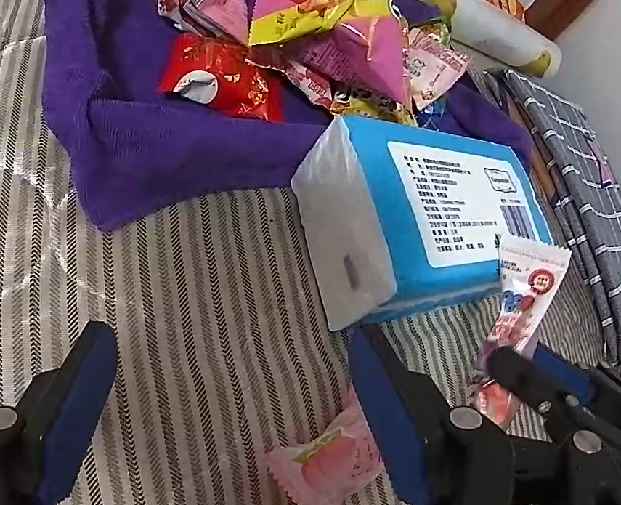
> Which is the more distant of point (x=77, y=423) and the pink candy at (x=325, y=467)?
the pink candy at (x=325, y=467)
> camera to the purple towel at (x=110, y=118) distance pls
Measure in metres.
0.159 metres
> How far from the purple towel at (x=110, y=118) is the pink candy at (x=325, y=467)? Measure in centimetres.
16.0 centimetres
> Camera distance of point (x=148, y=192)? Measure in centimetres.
18.6 centimetres
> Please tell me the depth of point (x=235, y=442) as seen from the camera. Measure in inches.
6.7 inches
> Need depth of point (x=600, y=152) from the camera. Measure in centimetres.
52.1 centimetres
